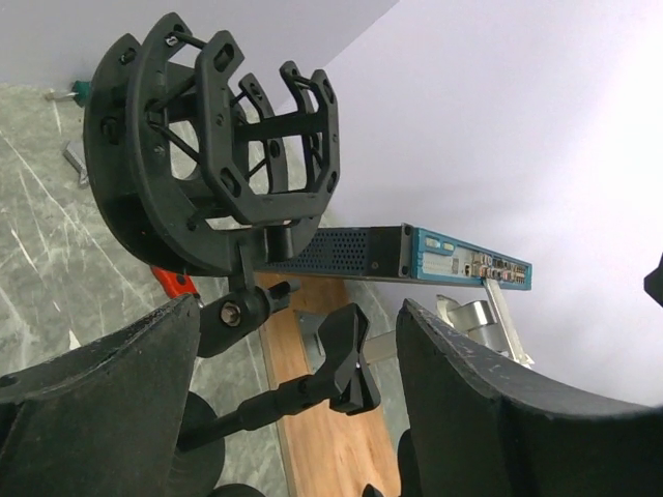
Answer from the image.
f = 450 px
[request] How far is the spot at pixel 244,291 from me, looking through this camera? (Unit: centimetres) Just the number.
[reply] 17.3
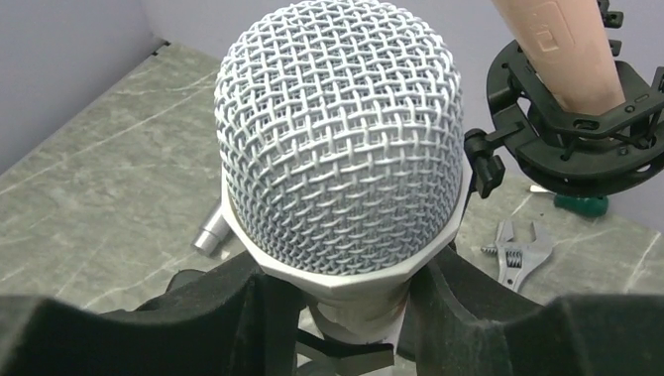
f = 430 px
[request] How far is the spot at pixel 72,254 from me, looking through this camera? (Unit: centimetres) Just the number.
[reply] 52.9
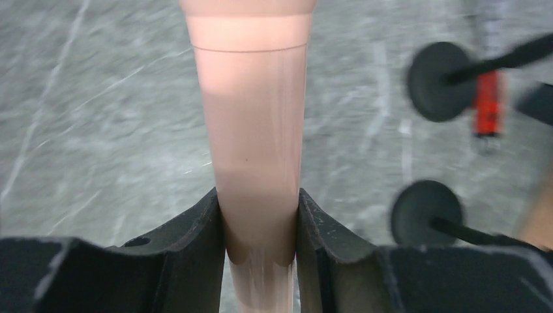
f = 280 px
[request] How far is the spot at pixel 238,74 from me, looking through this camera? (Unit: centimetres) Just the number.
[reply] 7.8
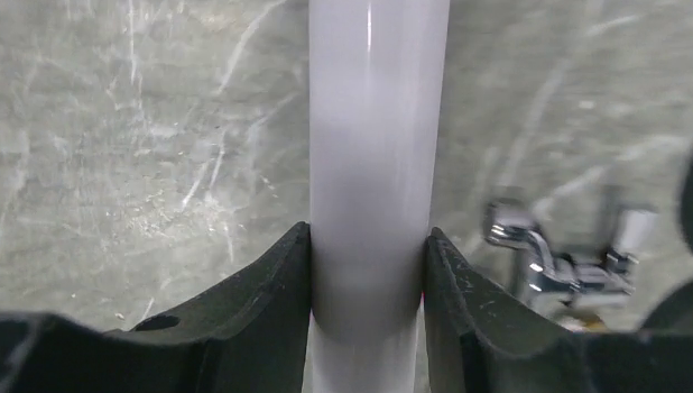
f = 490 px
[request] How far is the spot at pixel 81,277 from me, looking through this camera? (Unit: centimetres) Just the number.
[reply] 23.6
